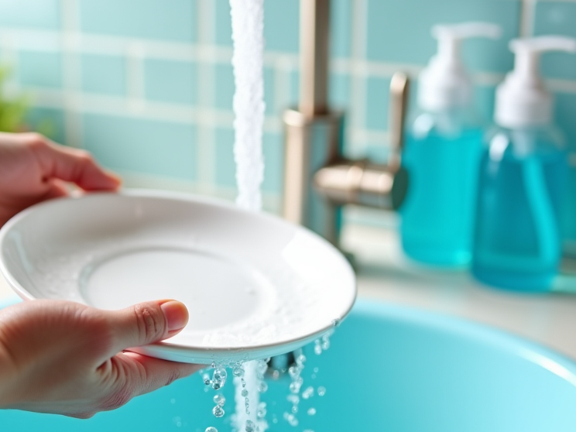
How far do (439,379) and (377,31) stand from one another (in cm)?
35

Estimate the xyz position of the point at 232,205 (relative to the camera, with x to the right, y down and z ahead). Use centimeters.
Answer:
(-4, -1, 76)

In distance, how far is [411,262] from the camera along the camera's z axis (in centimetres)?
93

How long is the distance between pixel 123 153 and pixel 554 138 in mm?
497

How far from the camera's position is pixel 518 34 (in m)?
0.87

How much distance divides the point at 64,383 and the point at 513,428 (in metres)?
0.38

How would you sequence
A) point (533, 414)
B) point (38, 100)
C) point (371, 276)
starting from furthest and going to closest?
point (38, 100)
point (371, 276)
point (533, 414)

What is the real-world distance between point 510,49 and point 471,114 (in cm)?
7

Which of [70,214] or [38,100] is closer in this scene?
[70,214]

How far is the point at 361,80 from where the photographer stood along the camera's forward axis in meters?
0.95

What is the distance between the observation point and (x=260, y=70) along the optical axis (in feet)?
2.35

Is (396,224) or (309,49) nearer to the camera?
(309,49)

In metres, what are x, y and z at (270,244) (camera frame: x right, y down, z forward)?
(-0.01, 0.02, 0.74)

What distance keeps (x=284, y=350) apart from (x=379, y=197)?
307mm

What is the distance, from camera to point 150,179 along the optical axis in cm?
109

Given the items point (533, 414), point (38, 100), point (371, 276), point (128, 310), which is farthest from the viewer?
point (38, 100)

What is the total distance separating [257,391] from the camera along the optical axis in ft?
2.47

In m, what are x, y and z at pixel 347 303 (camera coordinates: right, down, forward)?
(0.04, 0.06, 0.62)

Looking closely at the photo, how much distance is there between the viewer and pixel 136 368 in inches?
22.1

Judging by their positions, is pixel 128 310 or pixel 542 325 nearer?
pixel 128 310

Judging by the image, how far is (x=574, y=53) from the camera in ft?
2.81

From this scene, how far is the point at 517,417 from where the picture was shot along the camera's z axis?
28.9 inches

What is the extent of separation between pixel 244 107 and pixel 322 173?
0.14m
